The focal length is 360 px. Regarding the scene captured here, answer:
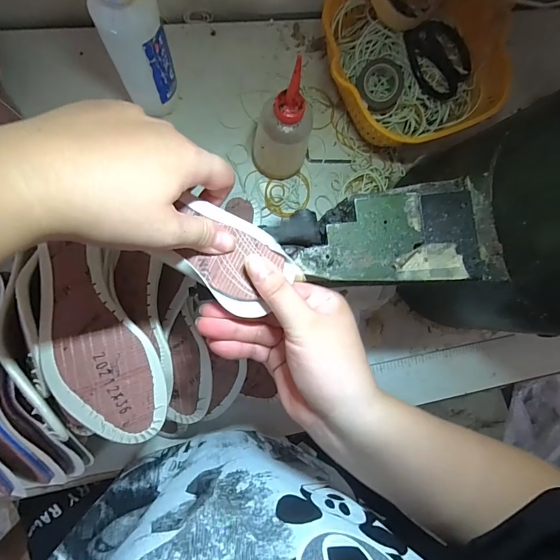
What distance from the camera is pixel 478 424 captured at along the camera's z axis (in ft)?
4.169

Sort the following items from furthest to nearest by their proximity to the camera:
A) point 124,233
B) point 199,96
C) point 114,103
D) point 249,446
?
1. point 199,96
2. point 249,446
3. point 114,103
4. point 124,233

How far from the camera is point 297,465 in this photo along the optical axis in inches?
12.46

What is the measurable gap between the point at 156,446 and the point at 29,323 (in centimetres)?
21.9

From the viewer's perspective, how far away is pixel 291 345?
0.231 meters

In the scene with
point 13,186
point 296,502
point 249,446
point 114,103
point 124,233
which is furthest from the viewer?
point 249,446

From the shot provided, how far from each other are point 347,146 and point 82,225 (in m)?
0.379

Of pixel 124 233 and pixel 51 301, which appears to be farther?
pixel 51 301

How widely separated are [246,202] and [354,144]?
162 mm

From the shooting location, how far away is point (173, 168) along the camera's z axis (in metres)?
0.192

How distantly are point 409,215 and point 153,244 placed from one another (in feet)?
0.633

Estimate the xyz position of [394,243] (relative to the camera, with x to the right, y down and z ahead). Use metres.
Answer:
(0.089, -0.028, 0.276)

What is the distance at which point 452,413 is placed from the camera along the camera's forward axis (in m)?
1.273

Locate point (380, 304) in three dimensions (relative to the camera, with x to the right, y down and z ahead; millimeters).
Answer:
(129, 31, 458)

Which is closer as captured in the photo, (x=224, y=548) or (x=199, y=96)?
(x=224, y=548)

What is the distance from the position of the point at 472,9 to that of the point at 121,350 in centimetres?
53.6

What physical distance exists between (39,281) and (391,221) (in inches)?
11.60

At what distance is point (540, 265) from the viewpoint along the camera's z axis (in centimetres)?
25.7

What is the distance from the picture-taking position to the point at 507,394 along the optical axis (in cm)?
125.9

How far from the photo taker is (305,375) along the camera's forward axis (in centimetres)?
22.5

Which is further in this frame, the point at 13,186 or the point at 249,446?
the point at 249,446

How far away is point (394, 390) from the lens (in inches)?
18.09

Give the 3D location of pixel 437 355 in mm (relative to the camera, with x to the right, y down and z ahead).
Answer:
(210, 101, 475)
